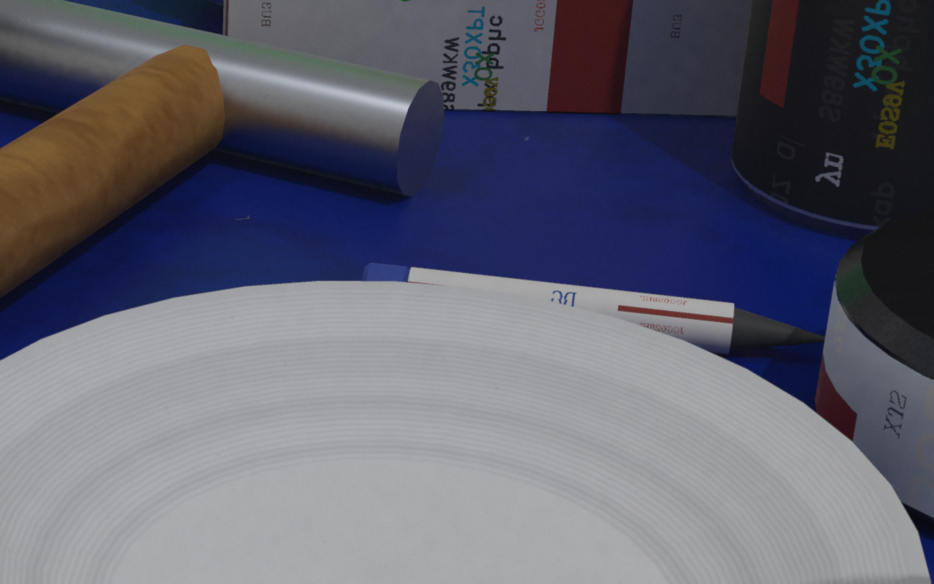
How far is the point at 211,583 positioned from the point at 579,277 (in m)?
0.145

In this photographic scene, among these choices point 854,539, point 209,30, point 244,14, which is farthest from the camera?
point 209,30

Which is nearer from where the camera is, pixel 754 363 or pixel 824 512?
pixel 824 512

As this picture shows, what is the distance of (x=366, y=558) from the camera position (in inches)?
14.40

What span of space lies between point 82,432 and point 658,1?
0.741 ft

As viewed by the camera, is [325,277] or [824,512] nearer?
[824,512]

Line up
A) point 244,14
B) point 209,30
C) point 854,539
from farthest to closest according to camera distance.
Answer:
point 209,30
point 244,14
point 854,539

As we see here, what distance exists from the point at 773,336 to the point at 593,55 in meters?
0.131

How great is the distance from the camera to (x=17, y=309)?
1.455ft

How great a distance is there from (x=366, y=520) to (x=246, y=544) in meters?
0.022

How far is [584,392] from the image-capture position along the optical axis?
401mm

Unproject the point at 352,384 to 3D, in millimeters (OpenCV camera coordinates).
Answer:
(-21, 17, 403)

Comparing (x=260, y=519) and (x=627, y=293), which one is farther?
(x=627, y=293)

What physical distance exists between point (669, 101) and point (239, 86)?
117 mm

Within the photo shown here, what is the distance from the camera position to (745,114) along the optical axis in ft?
1.691

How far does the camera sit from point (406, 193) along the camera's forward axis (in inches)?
19.79

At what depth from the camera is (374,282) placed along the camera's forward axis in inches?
16.40

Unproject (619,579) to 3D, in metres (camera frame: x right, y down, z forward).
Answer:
(0.025, 0.047, 0.365)

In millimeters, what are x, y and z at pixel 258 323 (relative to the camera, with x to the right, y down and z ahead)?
(-38, 6, 406)

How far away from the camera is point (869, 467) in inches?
14.51

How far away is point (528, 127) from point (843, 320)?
0.163 metres

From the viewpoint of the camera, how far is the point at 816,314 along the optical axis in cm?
46.8

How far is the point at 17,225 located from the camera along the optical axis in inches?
17.06
